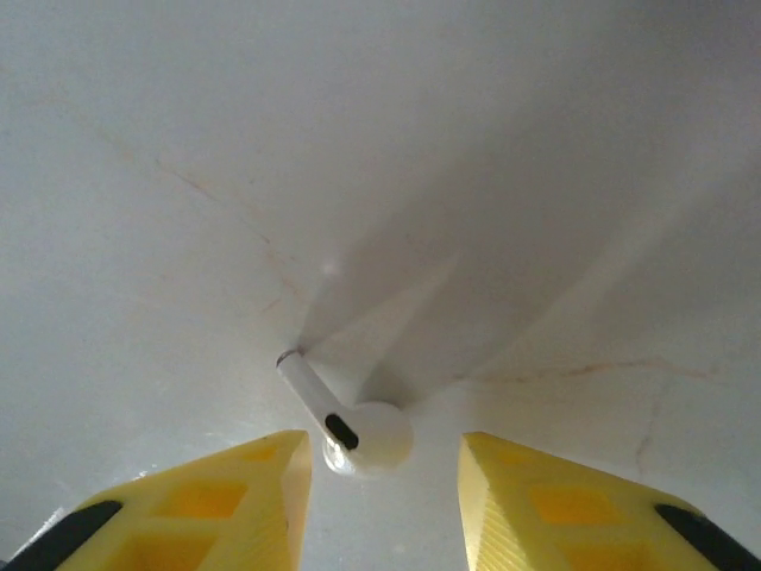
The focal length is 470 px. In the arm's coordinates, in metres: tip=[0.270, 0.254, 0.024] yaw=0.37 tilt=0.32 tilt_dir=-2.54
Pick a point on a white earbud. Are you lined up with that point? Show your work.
White earbud: pixel (369, 437)
Going straight down, the gripper lands at: (384, 452)
Offset right in the image ≈ -0.003 m
Offset up in the image ≈ 0.006 m
Image right, in the arm's axes = (cos(yaw), sin(yaw)) = (cos(0.37), sin(0.37)) = (0.932, 0.362)
Image up, in the arm's axes = (-sin(yaw), cos(yaw)) = (-0.362, 0.932)
Move = offset right · image right + offset up · image up = -0.003 · (0.932, 0.362) + 0.006 · (-0.362, 0.932) = (-0.005, 0.005) m
Goal = tip + move = (0.270, 0.254) + (-0.005, 0.005) = (0.265, 0.259) m
Length of the move = √((-0.005)² + 0.005²) = 0.007 m
Lined up (within 0.02 m)? 0.007 < 0.02, so yes
